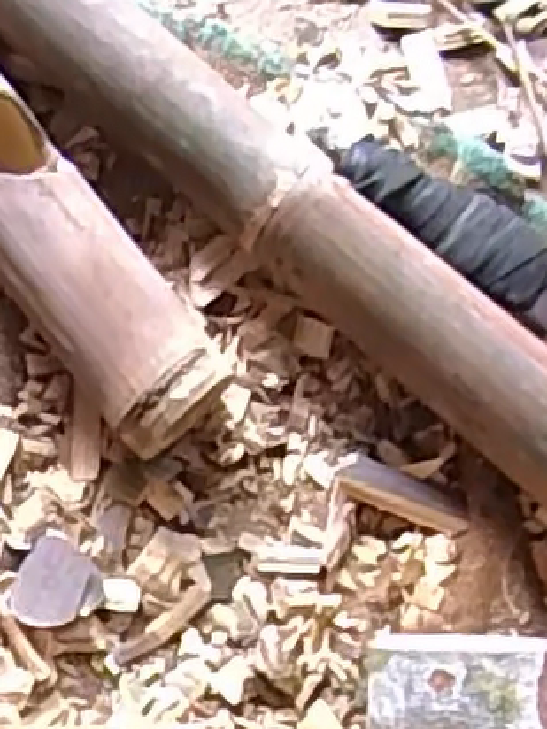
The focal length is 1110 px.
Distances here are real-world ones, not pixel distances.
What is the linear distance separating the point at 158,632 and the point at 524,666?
150 mm

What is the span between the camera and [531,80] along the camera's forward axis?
0.53 metres

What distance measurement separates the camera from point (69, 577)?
1.479 ft

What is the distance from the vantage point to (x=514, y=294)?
19.12 inches

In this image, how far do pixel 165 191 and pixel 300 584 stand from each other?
18.4cm

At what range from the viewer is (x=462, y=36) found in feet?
1.77

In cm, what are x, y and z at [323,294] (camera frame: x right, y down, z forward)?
(2.0, -2.9, 46.3)

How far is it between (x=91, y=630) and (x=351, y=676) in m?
0.11

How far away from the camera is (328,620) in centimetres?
46.0

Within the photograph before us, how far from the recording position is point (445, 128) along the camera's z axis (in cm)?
51.9

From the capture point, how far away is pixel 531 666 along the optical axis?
15.81 inches

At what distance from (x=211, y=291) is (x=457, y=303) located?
0.11 metres

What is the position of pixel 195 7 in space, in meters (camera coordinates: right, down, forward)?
(-0.039, -0.175, 0.540)

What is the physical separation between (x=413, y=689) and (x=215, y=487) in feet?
0.41

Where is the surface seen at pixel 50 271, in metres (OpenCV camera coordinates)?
(-0.090, -0.037, 0.441)

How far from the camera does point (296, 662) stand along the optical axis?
1.492ft

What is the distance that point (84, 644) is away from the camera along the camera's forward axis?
457 mm
